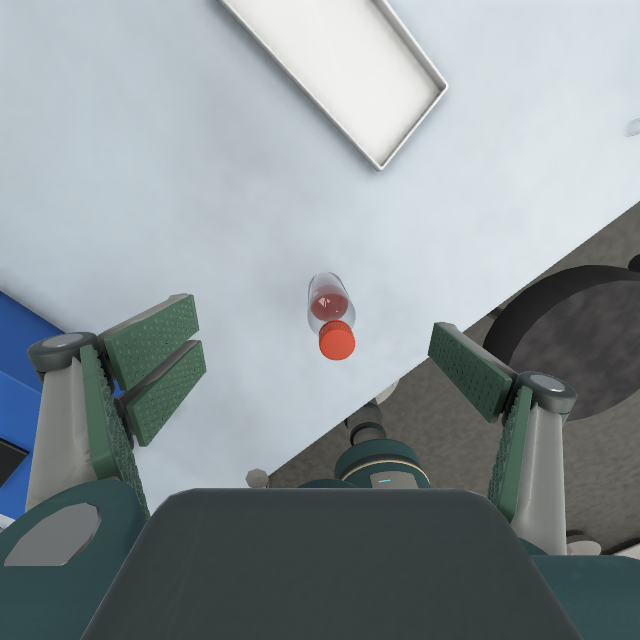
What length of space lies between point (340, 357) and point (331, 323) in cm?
2.7

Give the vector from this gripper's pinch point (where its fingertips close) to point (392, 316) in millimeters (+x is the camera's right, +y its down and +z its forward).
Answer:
(110, -17, 188)

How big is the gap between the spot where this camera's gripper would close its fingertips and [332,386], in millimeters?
253

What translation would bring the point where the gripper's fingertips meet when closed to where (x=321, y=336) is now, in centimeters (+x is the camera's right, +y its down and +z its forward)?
(0.3, 0.0, 1.0)

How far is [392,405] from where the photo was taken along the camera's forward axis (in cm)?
151.1

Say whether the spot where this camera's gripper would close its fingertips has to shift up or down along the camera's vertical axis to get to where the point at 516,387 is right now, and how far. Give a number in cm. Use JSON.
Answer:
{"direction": "down", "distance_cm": 1.8}

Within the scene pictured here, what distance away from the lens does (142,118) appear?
0.872 feet

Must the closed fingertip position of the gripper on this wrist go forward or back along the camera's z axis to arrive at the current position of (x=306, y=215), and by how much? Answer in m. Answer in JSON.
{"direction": "forward", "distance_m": 0.132}

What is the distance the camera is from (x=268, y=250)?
32.2 centimetres

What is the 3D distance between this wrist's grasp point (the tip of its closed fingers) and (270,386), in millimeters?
261

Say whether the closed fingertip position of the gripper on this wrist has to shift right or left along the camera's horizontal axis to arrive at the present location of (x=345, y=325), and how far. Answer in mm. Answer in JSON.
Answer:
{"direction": "right", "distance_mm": 22}

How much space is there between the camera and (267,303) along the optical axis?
13.76 inches

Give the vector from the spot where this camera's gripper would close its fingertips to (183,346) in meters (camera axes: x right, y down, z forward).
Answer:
(-0.089, 0.006, -0.012)

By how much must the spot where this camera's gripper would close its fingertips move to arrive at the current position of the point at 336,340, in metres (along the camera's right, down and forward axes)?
(0.015, 0.003, 0.009)

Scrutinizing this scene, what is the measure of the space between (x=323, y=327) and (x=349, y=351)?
2.8 cm

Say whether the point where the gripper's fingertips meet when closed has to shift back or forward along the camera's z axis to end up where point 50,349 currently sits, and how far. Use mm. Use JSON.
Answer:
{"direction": "back", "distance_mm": 86}

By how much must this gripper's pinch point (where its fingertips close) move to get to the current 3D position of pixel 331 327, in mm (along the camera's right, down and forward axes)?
(11, -6, 10)

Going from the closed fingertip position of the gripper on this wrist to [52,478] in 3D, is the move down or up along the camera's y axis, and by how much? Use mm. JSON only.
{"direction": "down", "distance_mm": 22}

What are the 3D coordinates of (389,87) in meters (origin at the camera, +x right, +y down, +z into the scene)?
(0.074, -0.247, 0.260)

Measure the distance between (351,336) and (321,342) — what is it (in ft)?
0.076
